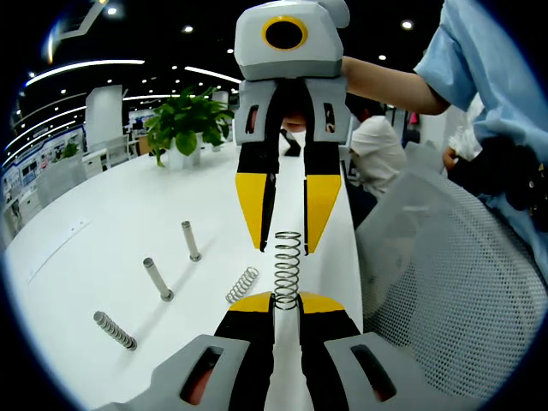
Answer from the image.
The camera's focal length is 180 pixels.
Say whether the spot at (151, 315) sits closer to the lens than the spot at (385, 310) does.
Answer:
yes
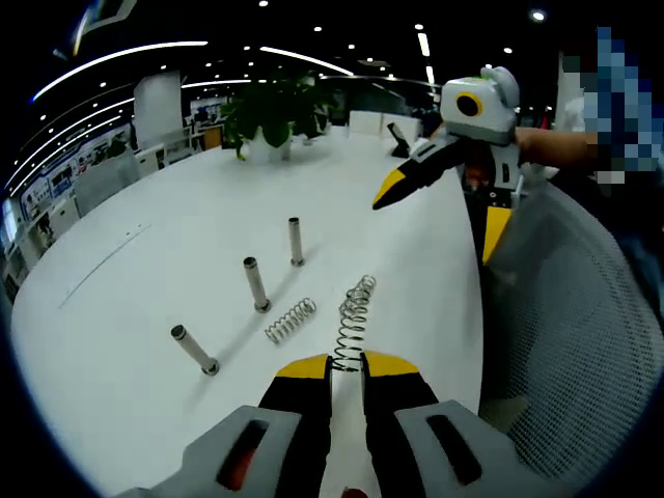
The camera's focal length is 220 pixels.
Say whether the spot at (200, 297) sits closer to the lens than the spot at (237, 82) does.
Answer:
yes
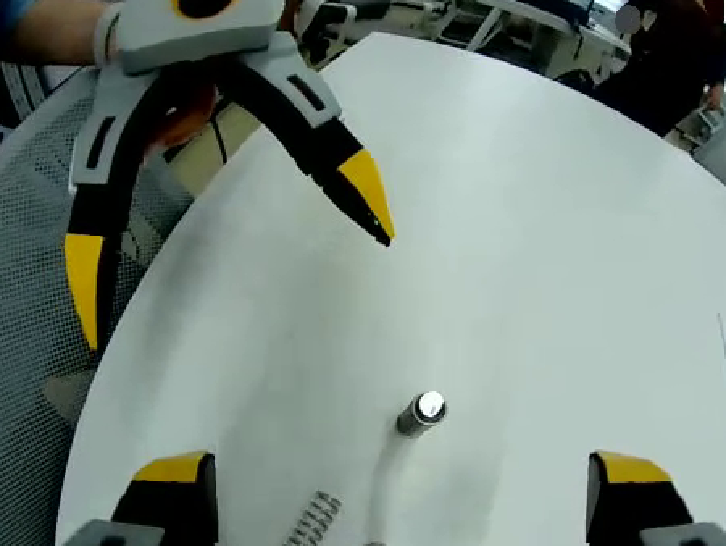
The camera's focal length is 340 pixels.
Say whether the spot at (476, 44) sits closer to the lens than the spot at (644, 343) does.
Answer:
no
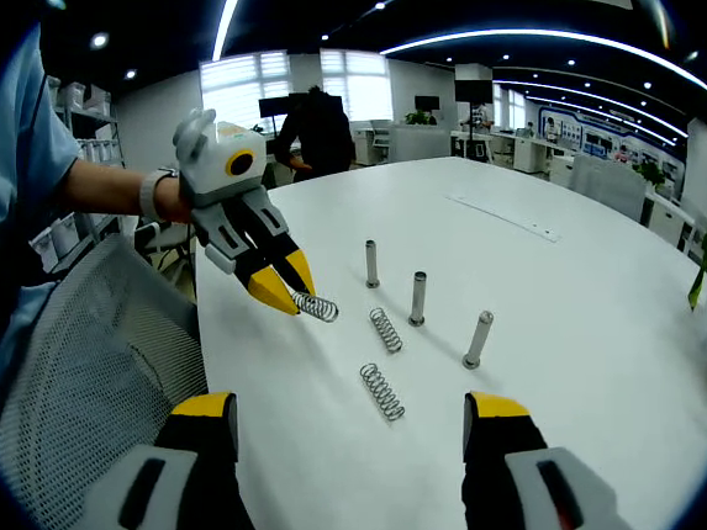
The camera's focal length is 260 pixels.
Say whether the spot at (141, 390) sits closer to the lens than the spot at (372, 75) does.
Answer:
yes
